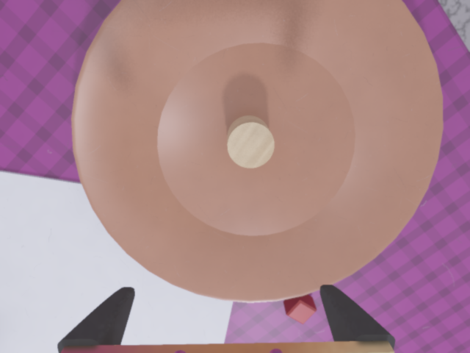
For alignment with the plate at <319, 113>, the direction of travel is right.
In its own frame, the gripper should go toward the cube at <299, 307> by 2 inches to the right and 3 inches down.
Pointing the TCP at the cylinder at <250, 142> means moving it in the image up.
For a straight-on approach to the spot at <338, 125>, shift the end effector 3 inches to the right and 3 inches up.
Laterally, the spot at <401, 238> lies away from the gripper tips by 6 inches to the right.
